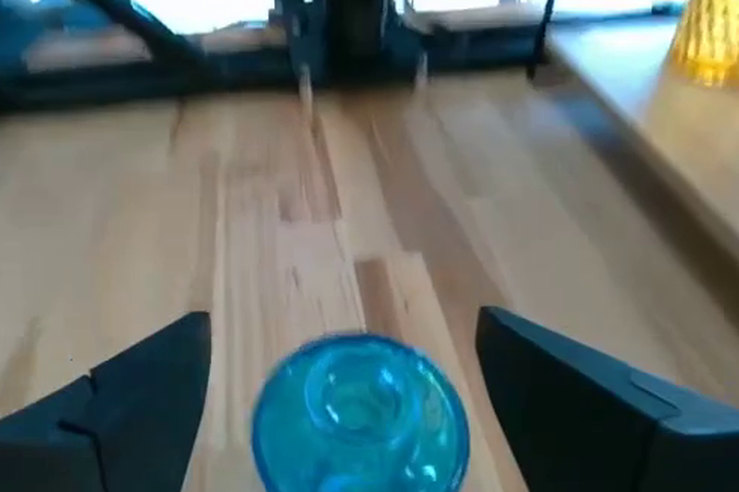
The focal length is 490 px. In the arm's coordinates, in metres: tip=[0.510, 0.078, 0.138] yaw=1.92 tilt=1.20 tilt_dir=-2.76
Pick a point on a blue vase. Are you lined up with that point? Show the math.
Blue vase: at (361, 441)
Spot straight below the gripper: (348, 435)
Error right in the picture ≈ 0.004 m
Error up in the picture ≈ -0.001 m
Picture right, in the arm's axes = (cos(yaw), sin(yaw)) = (cos(1.92), sin(1.92)) = (-0.342, 0.940)
Picture up, in the arm's axes = (-sin(yaw), cos(yaw)) = (-0.940, -0.342)
Move = error right · picture right + error up · picture up = 0.004 · (-0.342, 0.940) + (-0.001) · (-0.940, -0.342) = (0.000, 0.004) m
Goal = tip + move = (0.510, 0.078) + (0.000, 0.004) = (0.510, 0.082) m
Length of the move = √(0.000² + 0.004²) = 0.004 m
Lined up (within 0.02 m)? 0.004 < 0.02, so yes
